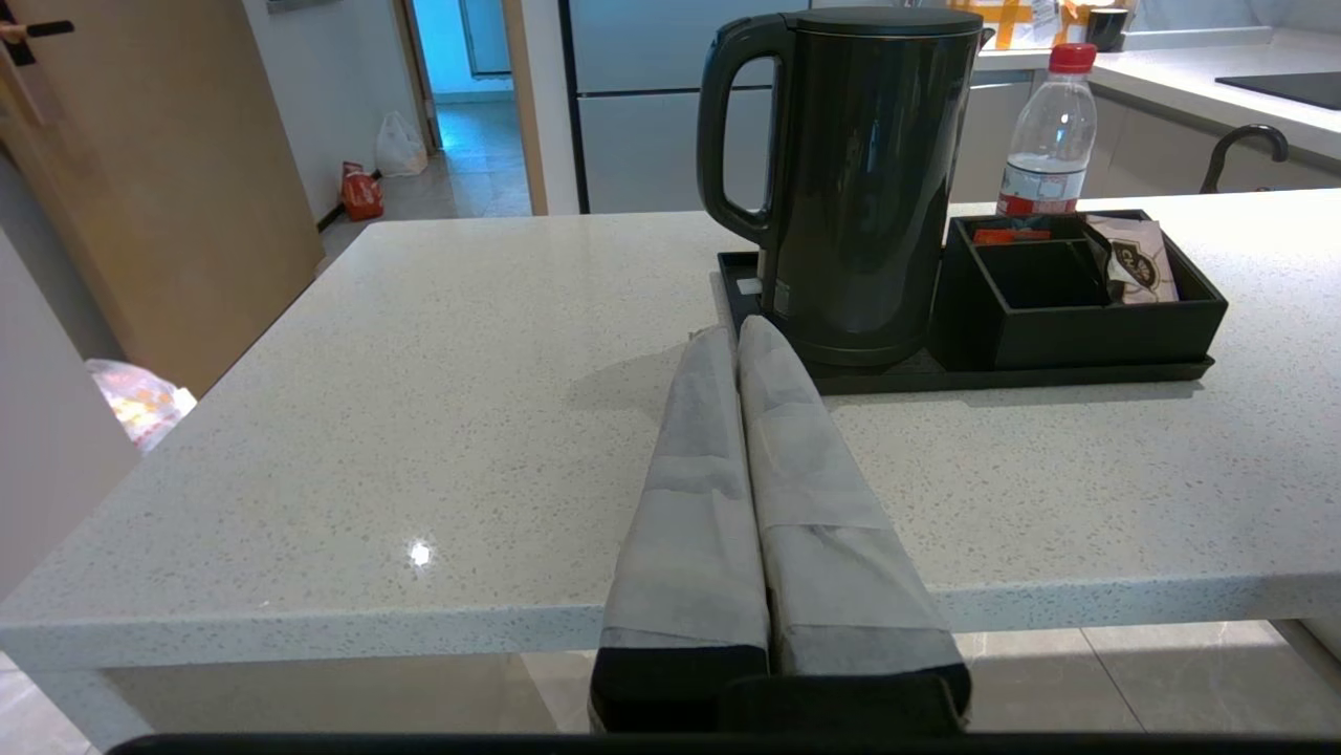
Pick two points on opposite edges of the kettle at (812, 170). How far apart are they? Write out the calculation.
Actual size ≈ 18.6 cm
Opposite edges: (697, 148), (948, 198)
Size in the image = √((948 - 697)² + (198 - 148)²) = 256 px
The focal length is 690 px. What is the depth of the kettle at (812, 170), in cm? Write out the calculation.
Depth = focal length × actual size / size in the image = 690 × 18.6 / 256 = 50.1 cm
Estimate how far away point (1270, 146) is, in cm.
118.9
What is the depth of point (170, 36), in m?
2.137
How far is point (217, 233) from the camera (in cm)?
234.6
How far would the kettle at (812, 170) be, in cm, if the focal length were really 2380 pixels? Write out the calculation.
Depth = focal length × actual size / size in the image = 2380 × 18.6 / 256 = 172.9 cm
